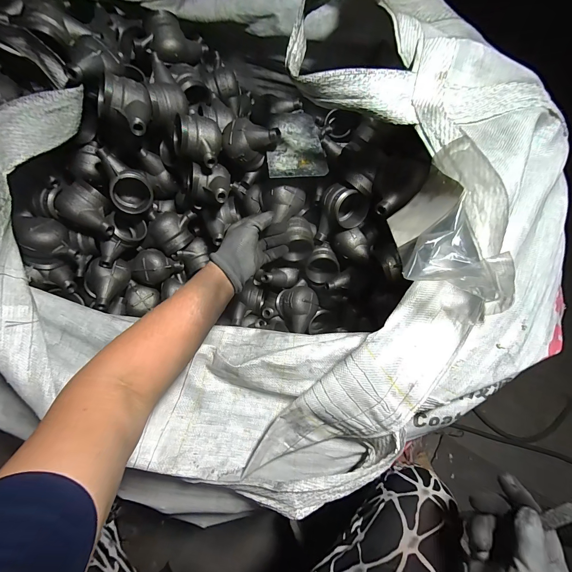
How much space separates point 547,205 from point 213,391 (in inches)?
21.13

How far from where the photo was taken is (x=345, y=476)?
1.297 feet

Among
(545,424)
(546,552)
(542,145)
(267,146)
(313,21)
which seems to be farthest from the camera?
(545,424)

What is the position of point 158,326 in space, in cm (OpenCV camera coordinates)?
(-14.1, 4.5, 32.4)

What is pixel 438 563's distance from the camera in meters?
0.34

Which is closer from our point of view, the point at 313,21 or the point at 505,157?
the point at 505,157

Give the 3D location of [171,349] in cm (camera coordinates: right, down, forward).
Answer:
(-12.5, 7.0, 32.4)

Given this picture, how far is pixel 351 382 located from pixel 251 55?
0.93m

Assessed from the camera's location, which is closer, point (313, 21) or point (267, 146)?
point (267, 146)

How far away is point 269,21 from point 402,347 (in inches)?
31.64

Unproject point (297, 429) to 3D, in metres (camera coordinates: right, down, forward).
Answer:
(0.016, 0.200, 0.410)

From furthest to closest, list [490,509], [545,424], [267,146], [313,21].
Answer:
[545,424] → [313,21] → [267,146] → [490,509]

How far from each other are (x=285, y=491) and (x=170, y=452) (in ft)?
0.55

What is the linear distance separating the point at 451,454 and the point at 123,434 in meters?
1.06

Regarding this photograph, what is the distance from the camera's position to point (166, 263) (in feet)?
2.27

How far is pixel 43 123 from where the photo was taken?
0.48 m

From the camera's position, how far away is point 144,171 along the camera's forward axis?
65.2 cm

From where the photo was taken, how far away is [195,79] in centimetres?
65.6

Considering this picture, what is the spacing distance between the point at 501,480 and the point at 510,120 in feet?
1.39

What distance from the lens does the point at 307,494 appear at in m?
0.40

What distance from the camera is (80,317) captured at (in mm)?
435

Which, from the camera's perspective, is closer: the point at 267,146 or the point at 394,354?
the point at 394,354

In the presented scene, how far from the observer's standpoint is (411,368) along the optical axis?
354mm
